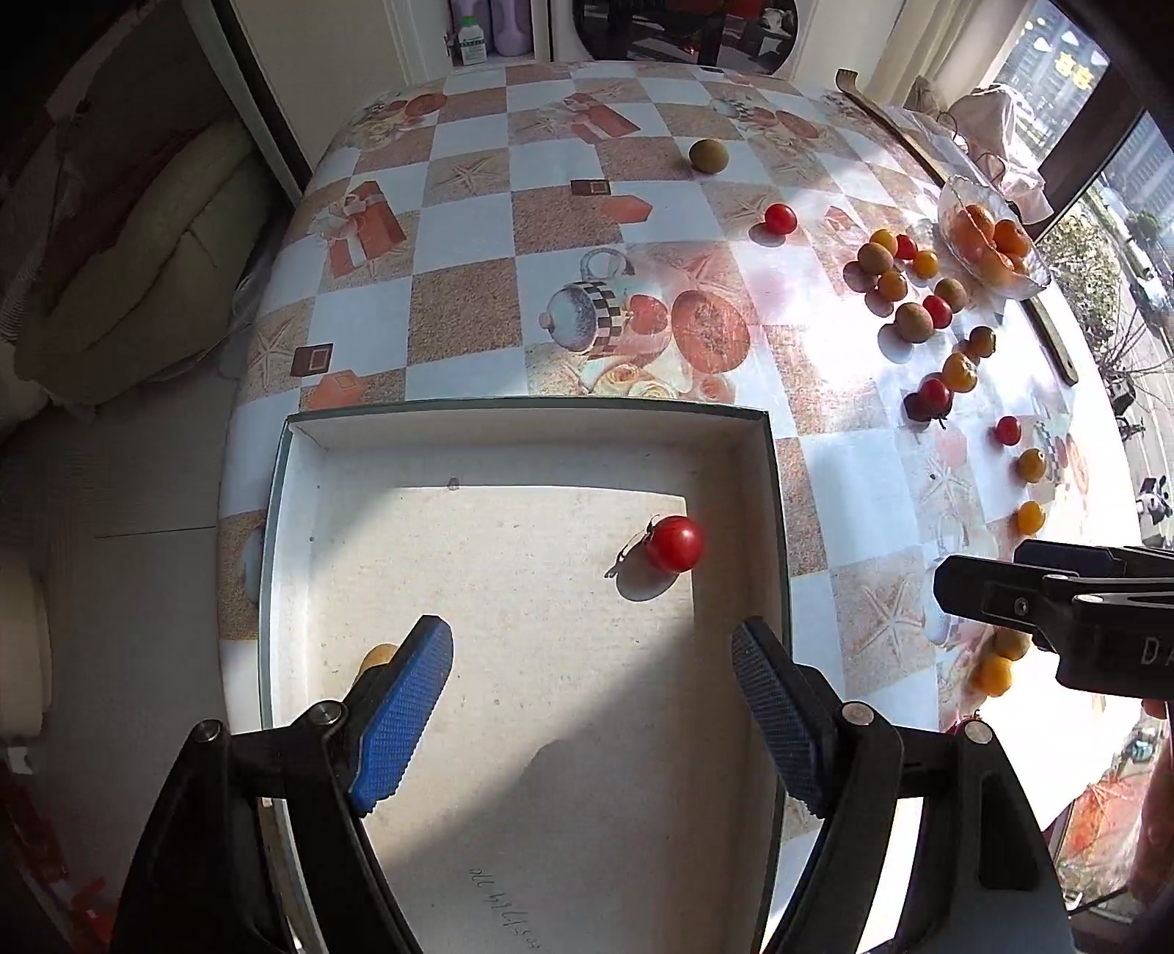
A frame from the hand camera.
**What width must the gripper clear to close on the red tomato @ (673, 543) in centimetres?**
The red tomato @ (673, 543): about 2 cm.

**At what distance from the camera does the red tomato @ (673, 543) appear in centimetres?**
17 cm from the camera.

